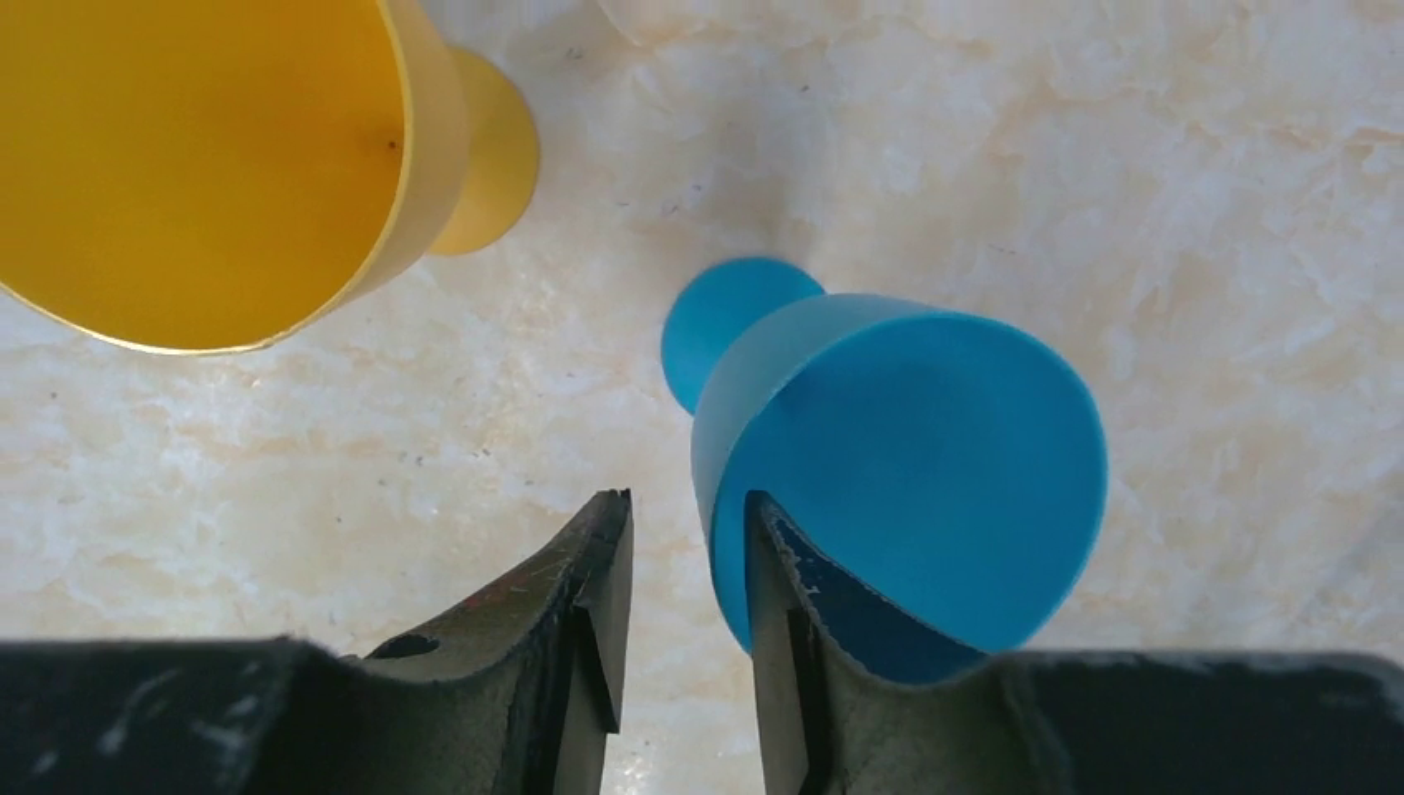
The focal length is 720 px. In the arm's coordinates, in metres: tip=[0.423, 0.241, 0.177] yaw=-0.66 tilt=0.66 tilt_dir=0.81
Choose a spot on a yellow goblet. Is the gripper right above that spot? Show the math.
Yellow goblet: pixel (199, 149)
Where the gripper would land: (660, 372)
Error right in the image ≈ -0.108 m
Error up in the image ≈ 0.072 m
Image right, in the arm's axes = (cos(yaw), sin(yaw)) = (cos(-0.66), sin(-0.66)) = (0.790, -0.613)
Image up, in the arm's axes = (-sin(yaw), cos(yaw)) = (0.613, 0.790)
Move = error right × image right + error up × image up = -0.108 × (0.790, -0.613) + 0.072 × (0.613, 0.790) = (-0.041, 0.123) m
Goal = tip + move = (0.423, 0.241) + (-0.041, 0.123) = (0.382, 0.364) m
Distance to move = √((-0.041)² + 0.123²) = 0.130 m
Lined up (within 0.02 m)? 0.130 ≥ 0.02, so no
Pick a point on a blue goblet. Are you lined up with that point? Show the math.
Blue goblet: pixel (929, 449)
Where the gripper would land: (660, 372)
Error right in the image ≈ 0.070 m
Error up in the image ≈ -0.002 m
Image right, in the arm's axes = (cos(yaw), sin(yaw)) = (cos(-0.66), sin(-0.66)) = (0.790, -0.613)
Image up, in the arm's axes = (-sin(yaw), cos(yaw)) = (0.613, 0.790)
Move = error right × image right + error up × image up = 0.070 × (0.790, -0.613) + (-0.002) × (0.613, 0.790) = (0.054, -0.044) m
Goal = tip + move = (0.423, 0.241) + (0.054, -0.044) = (0.477, 0.197) m
Distance to move = √(0.054² + (-0.044)²) = 0.070 m
Lined up (within 0.02 m)? 0.070 ≥ 0.02, so no
